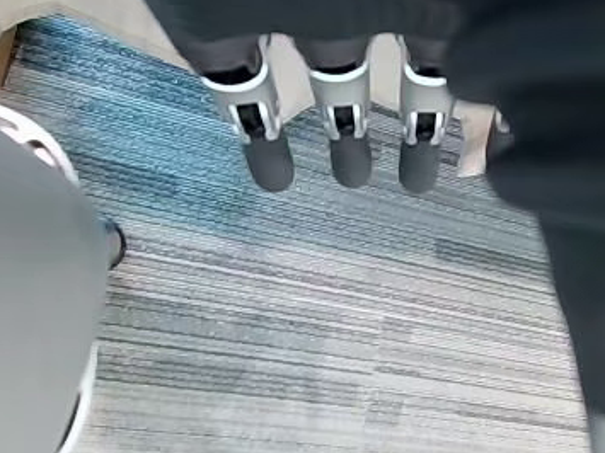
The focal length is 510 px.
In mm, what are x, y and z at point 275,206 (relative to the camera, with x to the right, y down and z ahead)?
(-30, -23, 605)

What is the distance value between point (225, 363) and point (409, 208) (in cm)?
28.2

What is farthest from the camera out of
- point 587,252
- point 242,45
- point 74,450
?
point 74,450

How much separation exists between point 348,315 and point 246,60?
0.511 m

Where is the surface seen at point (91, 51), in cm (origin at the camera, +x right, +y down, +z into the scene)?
(-22.5, -18.9, 58.4)

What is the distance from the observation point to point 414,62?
0.419ft

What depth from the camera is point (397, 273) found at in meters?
0.627

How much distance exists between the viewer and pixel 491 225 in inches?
25.75

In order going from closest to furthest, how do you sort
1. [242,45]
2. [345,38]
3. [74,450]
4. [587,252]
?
[587,252], [345,38], [242,45], [74,450]

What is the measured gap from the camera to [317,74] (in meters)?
0.149

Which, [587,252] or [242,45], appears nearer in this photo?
[587,252]

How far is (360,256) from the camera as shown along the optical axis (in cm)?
61.9

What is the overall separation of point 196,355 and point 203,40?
52.1 cm

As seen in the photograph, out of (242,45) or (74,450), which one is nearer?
(242,45)

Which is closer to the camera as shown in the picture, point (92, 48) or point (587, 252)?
point (587, 252)

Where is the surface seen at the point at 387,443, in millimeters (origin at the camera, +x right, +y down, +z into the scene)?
(103, 258, 613)

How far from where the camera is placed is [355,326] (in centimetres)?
61.3

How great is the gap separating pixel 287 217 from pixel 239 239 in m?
0.060

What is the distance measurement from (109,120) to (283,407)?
36.9 centimetres

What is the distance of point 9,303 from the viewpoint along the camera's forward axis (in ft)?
0.491

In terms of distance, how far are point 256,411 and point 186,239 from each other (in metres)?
0.205

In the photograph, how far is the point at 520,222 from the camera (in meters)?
0.664

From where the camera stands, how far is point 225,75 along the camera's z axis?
0.442ft
